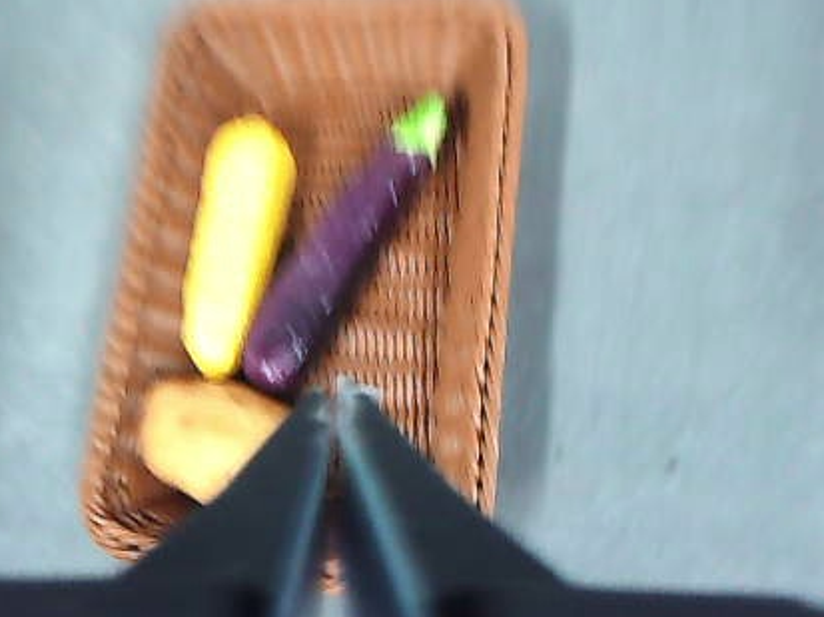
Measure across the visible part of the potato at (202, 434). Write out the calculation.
Actual size ≈ 5.4 cm
Opposite edges: (175, 488), (228, 383)
Apparent size = sqrt((228 - 175)^2 + (488 - 383)^2) = 118 px
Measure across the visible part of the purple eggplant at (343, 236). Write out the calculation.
Actual size ≈ 3.5 cm
Opposite edges: (315, 220), (375, 256)
Apparent size = sqrt((375 - 315)^2 + (256 - 220)^2) = 70 px
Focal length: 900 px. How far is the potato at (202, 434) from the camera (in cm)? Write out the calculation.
Distance from the camera = focal length * actual size / apparent size = 900 * 5.4 / 118 = 41.2 cm
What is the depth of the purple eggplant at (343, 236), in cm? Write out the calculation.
Distance from the camera = focal length * actual size / apparent size = 900 * 3.5 / 70 = 45.0 cm
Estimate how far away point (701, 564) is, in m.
0.419
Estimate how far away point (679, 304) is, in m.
0.455
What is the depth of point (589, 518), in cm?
43.5
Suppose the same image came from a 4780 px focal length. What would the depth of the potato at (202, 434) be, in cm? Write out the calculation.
Distance from the camera = focal length * actual size / apparent size = 4780 * 5.4 / 118 = 218.7 cm
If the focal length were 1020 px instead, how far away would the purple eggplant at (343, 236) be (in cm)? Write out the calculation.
Distance from the camera = focal length * actual size / apparent size = 1020 * 3.5 / 70 = 51.0 cm
